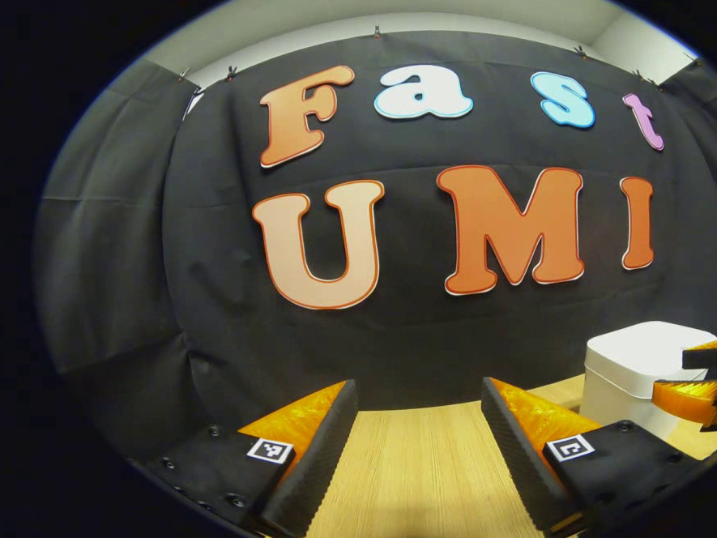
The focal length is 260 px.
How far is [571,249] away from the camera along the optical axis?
340mm

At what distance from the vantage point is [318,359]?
448 mm

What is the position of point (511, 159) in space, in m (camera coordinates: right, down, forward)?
(0.246, -0.216, 0.344)

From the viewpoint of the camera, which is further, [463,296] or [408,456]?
[463,296]

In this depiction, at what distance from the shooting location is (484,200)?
0.36 meters

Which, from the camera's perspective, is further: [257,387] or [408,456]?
[257,387]

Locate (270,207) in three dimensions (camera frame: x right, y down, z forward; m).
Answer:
(-0.165, -0.125, 0.443)

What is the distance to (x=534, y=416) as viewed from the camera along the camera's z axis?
0.244 feet

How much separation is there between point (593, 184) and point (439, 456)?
0.61 m

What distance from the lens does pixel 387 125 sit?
384mm

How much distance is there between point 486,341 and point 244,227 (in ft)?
1.64

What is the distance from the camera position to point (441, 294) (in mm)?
396

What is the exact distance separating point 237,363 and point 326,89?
2.097 ft

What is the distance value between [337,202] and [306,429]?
1.249 ft

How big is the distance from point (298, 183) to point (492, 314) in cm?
42.1

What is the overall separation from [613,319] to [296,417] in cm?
59.4

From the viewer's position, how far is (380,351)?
1.386ft

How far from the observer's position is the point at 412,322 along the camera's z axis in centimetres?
40.8

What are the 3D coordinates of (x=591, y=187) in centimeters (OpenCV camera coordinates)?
(42.5, -18.5, 31.9)

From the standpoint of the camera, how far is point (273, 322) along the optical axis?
45.8 cm
